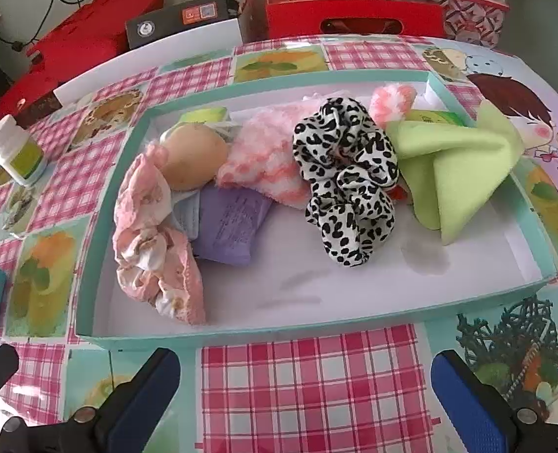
Check whether pixel column 376, row 413 lies at a greater depth than pixel column 339, row 269. -> No.
Tell me the distance from the camera to pixel column 386, row 306. Reply in plain English. -> The image puts pixel column 386, row 306 at a depth of 157 millimeters.
Can you tell if pixel column 244, row 77 is more than 660 millimeters away from the camera? -> No.
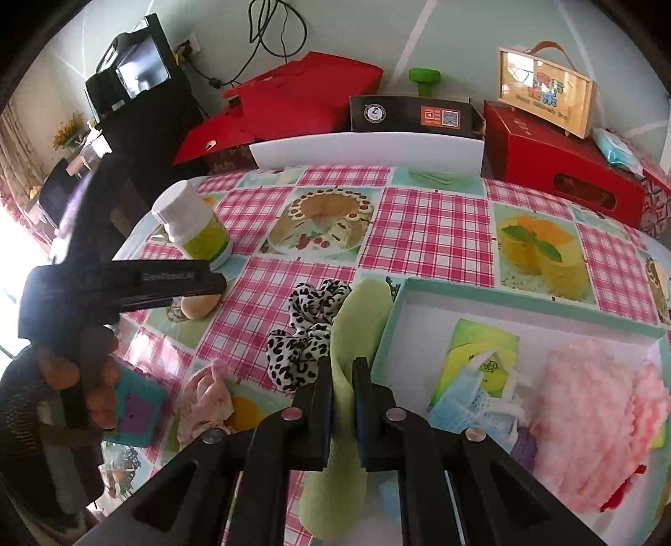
Check whether pixel column 221, row 267 lies at a greater depth than pixel column 415, row 510. -> Yes.
Tell me the distance from the camera to pixel column 452, row 328. Reply in plain English. -> The image puts pixel column 452, row 328 at a depth of 177 millimeters.
Can you tell if pixel column 284, row 456 is more than 40 millimeters away from the camera? -> Yes.
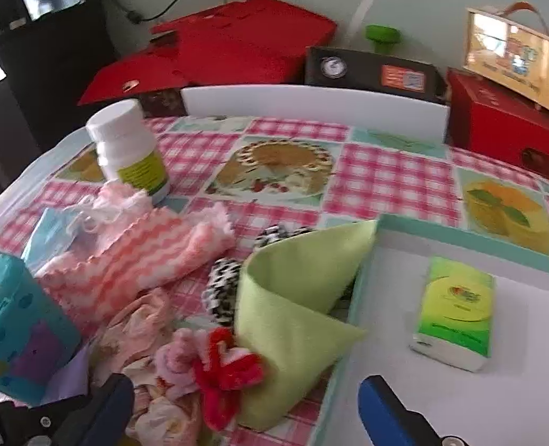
Check whether pixel column 79, row 277 lies at a greater depth than pixel column 193, row 355. -> Yes.
Tell me the distance from the camera to pixel column 149, row 361. Reply in plain English. -> The image puts pixel column 149, row 361 at a depth of 155 millimeters.
Can you tell if pixel column 238, row 302 is more than 300 millimeters away from the camera? -> No.
